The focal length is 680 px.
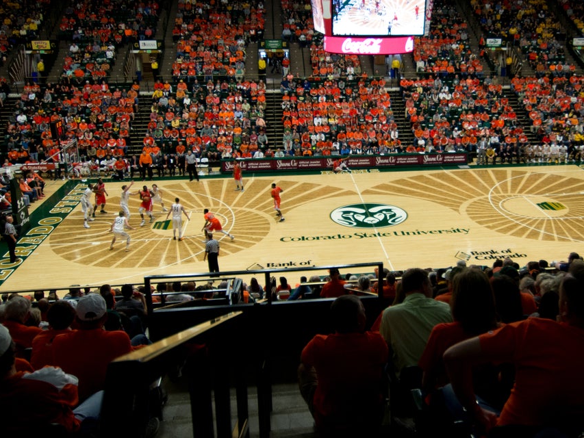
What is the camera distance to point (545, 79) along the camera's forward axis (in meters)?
33.6

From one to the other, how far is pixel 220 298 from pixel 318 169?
20.5 metres

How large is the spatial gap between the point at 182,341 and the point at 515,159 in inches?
1094

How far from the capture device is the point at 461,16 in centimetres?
4090

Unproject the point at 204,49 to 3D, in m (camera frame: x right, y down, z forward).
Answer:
(-4.48, -8.94, 36.77)

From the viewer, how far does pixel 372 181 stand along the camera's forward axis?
25.8m

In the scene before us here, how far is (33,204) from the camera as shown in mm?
23889

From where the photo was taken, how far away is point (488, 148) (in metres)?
28.1

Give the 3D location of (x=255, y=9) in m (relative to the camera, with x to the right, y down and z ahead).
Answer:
(-2.04, -12.34, 40.73)

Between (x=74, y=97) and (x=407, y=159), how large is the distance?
1546 centimetres

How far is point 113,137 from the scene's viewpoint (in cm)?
2993

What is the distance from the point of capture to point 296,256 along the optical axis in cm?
1744

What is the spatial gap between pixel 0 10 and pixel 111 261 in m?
27.5

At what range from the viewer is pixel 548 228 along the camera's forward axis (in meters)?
19.0

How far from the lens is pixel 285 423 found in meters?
5.07

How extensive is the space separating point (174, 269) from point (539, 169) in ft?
54.1

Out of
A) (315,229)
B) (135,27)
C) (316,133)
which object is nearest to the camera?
(315,229)

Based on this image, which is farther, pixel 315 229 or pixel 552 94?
pixel 552 94

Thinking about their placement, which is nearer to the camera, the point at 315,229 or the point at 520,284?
the point at 520,284

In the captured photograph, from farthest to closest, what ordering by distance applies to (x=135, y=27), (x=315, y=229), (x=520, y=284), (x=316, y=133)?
(x=135, y=27)
(x=316, y=133)
(x=315, y=229)
(x=520, y=284)

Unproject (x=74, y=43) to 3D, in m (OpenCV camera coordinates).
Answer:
(-11.24, -9.23, 37.53)

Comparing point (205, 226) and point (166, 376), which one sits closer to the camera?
point (166, 376)

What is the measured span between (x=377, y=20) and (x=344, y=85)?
7941mm
